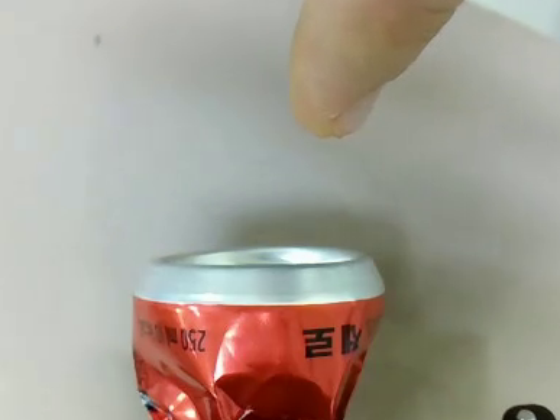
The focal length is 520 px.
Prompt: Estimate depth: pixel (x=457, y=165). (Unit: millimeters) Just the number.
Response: 147

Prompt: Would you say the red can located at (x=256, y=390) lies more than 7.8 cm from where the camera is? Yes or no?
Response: yes

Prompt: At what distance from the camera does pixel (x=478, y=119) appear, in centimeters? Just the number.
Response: 14.6

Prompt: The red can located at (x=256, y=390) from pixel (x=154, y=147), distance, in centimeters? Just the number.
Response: 8.4

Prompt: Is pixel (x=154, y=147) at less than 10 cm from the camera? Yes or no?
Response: no

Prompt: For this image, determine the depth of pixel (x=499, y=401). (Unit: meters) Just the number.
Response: 0.150

